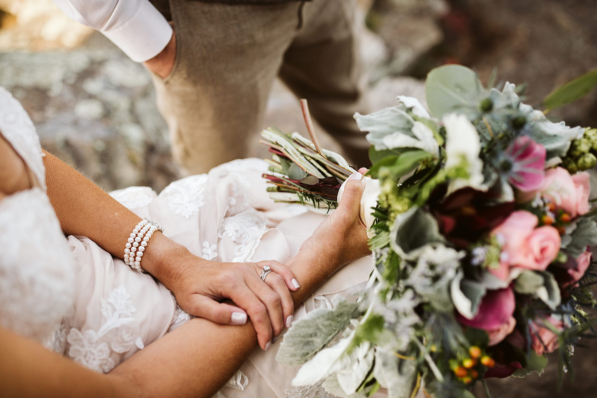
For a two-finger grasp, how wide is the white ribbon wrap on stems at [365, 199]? 4.9 cm
